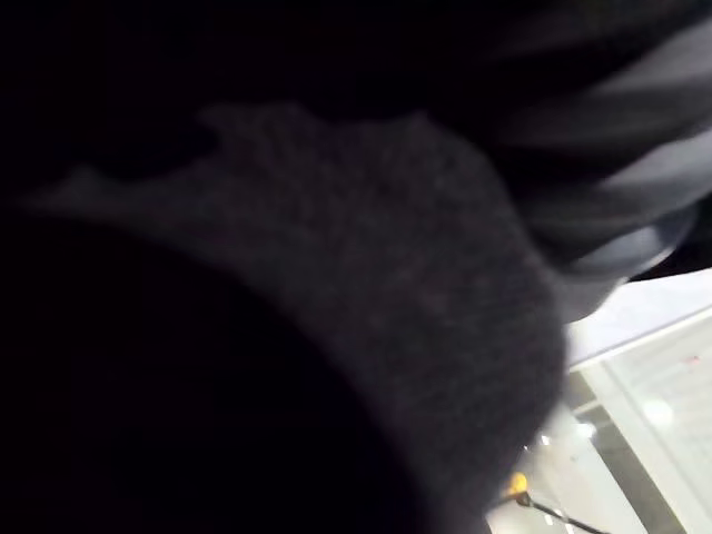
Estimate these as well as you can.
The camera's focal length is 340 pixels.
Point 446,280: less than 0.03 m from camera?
no
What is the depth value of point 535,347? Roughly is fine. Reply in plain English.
The depth of point 535,347 is 0.06 m.
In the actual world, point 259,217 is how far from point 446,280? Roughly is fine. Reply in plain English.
In the real scene, point 259,217 and point 446,280 are separated by 0.04 m, point to point.
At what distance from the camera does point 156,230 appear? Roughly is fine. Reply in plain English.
From where the picture was taken, point 156,230 is about 0.07 m away.
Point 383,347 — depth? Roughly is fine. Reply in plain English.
Point 383,347 has a depth from the camera of 0.07 m.
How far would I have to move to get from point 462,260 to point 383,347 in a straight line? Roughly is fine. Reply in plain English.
From point 462,260 to point 383,347 it is 0.03 m.
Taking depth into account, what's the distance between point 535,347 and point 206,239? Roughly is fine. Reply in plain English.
In the real scene, point 535,347 and point 206,239 are separated by 0.07 m, point to point.
